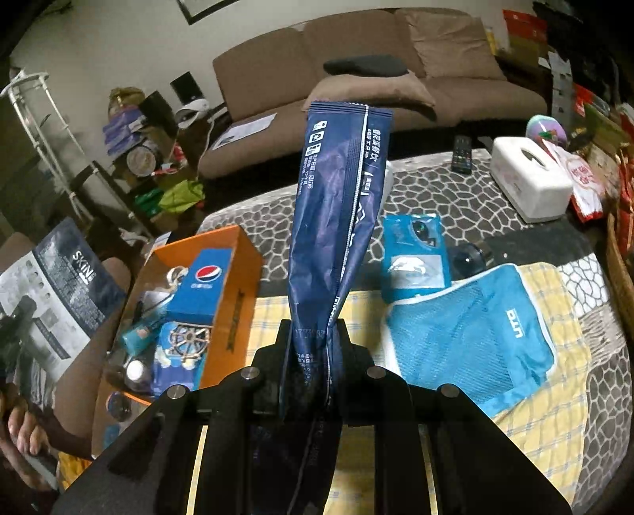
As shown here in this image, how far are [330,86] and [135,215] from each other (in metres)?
1.169

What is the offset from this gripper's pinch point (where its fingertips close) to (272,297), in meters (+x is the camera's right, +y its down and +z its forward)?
(-0.065, 0.019, 0.266)

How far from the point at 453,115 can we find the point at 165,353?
47.03 inches

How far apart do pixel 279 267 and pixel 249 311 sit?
10.0 centimetres

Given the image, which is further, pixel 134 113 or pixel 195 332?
pixel 134 113

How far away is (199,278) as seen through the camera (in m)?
0.351

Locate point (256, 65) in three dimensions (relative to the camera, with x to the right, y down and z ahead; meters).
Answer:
(-0.331, -1.215, 1.105)

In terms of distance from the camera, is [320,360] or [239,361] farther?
[239,361]

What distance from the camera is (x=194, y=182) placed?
1191mm

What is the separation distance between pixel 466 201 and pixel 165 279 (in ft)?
2.107

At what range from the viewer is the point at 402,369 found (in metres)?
0.247

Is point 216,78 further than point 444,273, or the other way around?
point 216,78

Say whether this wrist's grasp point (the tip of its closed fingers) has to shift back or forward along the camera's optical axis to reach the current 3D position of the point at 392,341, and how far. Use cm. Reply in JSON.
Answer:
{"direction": "forward", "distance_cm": 14.1}

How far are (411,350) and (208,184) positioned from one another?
120.3 centimetres

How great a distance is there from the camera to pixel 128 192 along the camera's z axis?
4.637 ft

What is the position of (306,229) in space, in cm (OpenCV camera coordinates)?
(-0.2, -1.5, 11.1)

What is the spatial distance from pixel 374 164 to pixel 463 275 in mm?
287

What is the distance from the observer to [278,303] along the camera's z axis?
0.384 m

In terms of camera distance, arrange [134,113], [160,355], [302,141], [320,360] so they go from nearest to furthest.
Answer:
1. [320,360]
2. [160,355]
3. [302,141]
4. [134,113]

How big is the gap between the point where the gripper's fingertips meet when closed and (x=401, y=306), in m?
0.202

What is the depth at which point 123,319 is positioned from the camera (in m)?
0.353

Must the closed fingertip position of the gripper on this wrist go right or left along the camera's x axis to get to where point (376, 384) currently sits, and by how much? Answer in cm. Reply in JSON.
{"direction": "right", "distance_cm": 2.1}

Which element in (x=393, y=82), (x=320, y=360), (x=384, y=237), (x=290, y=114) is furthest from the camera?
(x=290, y=114)

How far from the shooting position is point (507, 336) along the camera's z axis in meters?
0.220

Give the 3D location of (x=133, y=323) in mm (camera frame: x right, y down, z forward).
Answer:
(-305, 104, 330)

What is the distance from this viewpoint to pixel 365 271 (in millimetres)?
370

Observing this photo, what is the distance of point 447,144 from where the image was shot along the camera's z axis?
856mm
